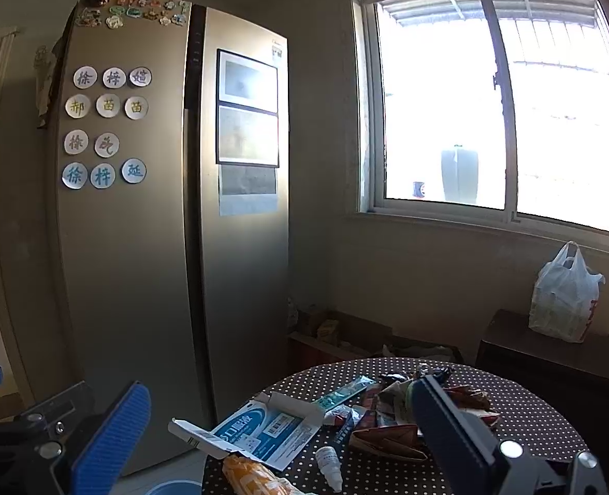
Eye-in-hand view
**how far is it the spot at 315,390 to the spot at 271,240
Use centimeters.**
~86.0 cm

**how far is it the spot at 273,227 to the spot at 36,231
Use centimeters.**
~115.8 cm

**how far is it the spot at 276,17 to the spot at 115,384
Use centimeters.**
~229.2 cm

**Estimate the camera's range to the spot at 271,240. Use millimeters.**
~1292 mm

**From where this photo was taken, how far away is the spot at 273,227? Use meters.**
~1.291 m

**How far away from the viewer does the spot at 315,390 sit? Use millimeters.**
~488 mm

